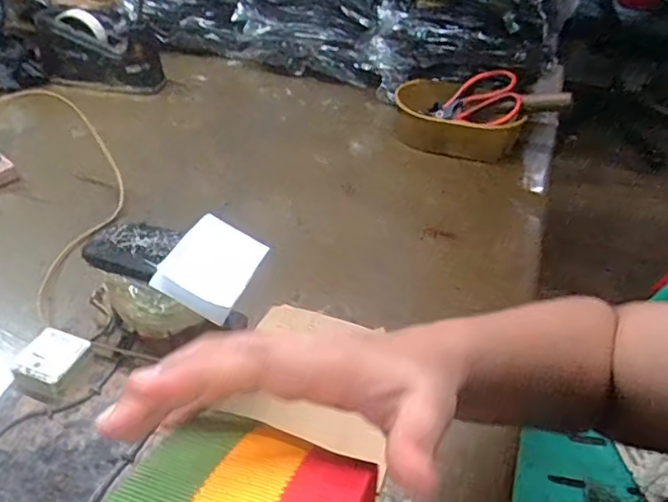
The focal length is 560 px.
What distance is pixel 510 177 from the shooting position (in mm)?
886

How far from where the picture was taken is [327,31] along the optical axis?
3.168 ft

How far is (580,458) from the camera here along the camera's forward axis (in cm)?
38.2

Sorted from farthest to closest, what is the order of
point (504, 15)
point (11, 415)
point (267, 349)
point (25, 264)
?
point (504, 15) → point (25, 264) → point (11, 415) → point (267, 349)

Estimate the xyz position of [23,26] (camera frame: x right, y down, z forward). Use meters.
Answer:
(-0.621, -0.449, 1.113)

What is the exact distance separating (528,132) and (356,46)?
1.043 ft

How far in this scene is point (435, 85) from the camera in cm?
86.6

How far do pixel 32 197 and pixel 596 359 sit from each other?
0.68 m

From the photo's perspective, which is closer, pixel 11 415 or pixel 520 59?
pixel 11 415

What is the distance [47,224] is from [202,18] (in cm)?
58.2

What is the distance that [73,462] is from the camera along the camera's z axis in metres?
0.41

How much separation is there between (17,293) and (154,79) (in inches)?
20.02

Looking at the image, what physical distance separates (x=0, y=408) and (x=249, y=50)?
2.647 feet

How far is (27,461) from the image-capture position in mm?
409

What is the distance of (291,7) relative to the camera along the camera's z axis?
0.97m

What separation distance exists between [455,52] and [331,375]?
2.424 feet

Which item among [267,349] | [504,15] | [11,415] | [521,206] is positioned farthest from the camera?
[521,206]

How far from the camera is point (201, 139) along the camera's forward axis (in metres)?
1.03

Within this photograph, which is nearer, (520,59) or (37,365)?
(37,365)

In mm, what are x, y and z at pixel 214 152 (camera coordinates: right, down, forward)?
(-224, -184, 1040)

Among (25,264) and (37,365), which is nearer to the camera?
(37,365)

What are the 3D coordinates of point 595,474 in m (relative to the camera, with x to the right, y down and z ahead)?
(0.177, 0.151, 0.378)

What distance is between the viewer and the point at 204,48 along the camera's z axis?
110.5 centimetres
